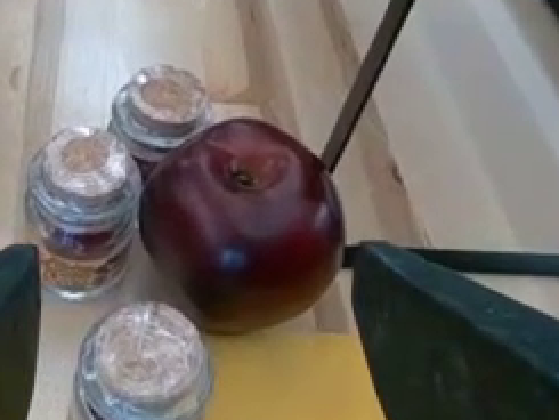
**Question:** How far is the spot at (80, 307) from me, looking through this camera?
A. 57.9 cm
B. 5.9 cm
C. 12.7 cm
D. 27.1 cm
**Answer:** D. 27.1 cm

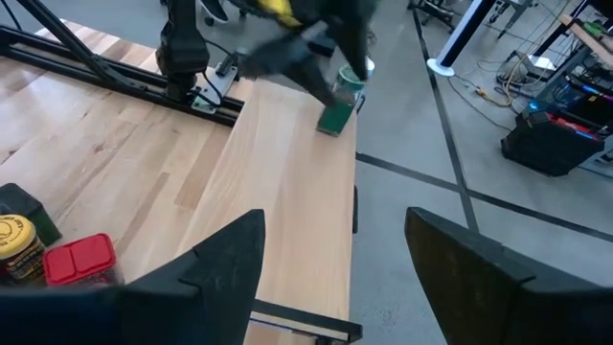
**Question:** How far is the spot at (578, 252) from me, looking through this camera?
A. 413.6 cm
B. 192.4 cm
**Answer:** B. 192.4 cm

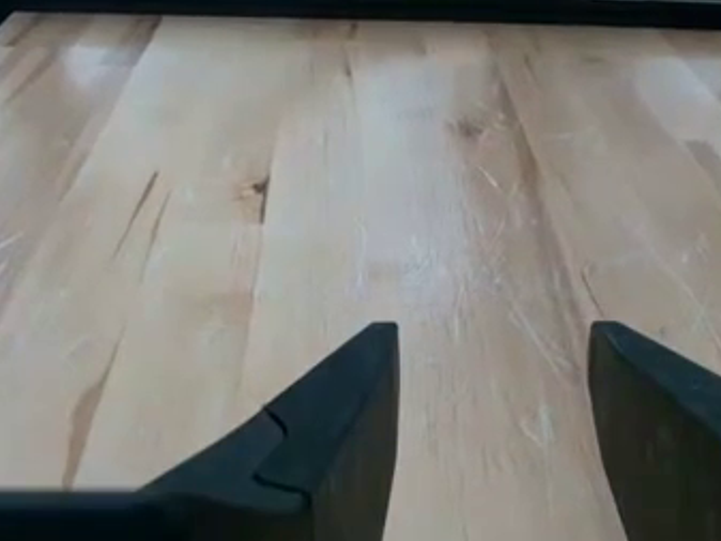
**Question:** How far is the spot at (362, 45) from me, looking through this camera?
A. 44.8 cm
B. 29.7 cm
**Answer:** A. 44.8 cm

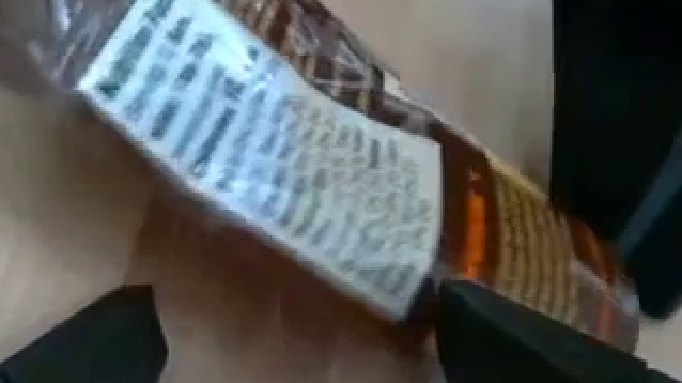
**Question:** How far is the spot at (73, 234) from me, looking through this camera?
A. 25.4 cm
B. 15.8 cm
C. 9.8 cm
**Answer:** C. 9.8 cm

